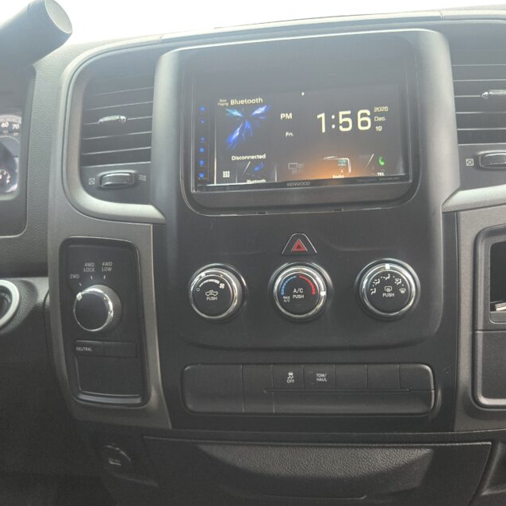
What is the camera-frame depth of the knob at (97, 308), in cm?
44.7
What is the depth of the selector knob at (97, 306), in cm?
44.7
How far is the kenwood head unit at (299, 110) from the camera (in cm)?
44.9
